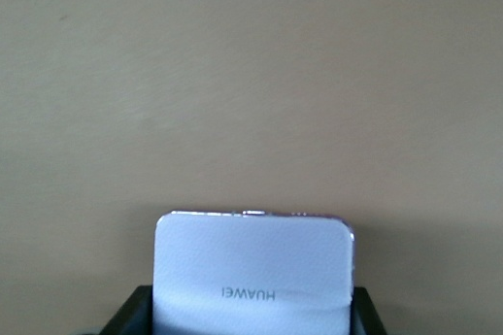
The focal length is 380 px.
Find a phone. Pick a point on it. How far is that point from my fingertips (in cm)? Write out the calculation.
Where the fingertips would meet: pixel (255, 301), depth ≈ 16.4 cm
Phone: pixel (252, 284), depth ≈ 13.8 cm
Forward = object depth − fingertip depth = 13.8 − 16.4 = -2.6 cm
Right of the fingertips ≈ 0.1 cm
Down from the fingertips ≈ -1.6 cm
Distance = √(forward² + right² + down²) = √((-2.6)² + 0.1² + (-1.6)²) = 3.1 cm
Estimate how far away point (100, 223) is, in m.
0.171
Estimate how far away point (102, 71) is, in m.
0.173
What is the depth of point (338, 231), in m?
0.139
